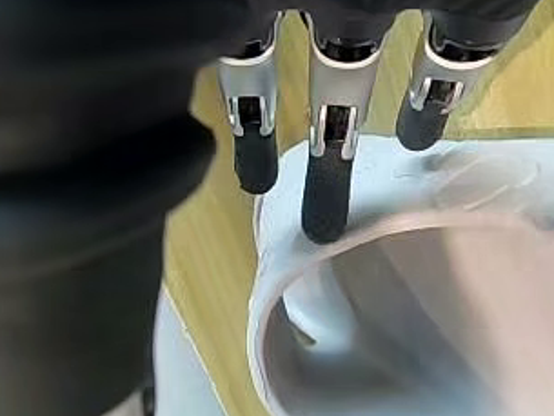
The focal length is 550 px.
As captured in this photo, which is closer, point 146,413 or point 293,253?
point 146,413

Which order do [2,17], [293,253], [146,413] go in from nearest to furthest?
[2,17], [146,413], [293,253]

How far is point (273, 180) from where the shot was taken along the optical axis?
6.43 inches

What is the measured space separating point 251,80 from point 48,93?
8.8 cm

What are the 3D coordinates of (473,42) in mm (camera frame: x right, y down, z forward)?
(38, -32, 105)

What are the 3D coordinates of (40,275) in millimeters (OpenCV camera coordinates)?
(-22, 6, 51)

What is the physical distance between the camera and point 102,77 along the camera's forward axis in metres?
0.046

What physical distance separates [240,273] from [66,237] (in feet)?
0.746

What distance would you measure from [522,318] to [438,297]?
2.5 cm

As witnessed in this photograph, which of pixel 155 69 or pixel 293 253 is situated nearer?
pixel 155 69

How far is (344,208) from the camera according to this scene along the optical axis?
15.1 cm

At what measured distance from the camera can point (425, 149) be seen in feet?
0.540

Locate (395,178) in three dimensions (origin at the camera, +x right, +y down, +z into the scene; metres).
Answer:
(0.036, -0.009, 0.163)

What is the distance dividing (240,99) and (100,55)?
0.299 ft

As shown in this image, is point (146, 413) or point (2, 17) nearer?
point (2, 17)

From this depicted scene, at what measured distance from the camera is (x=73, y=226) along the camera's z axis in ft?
0.161

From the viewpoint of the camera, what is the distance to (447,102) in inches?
5.37

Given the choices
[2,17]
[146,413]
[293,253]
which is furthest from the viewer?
[293,253]

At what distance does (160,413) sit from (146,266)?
10.26 inches

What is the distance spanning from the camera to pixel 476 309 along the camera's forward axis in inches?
6.64

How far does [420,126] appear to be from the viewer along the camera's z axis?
0.485 ft

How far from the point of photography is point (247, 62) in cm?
12.2
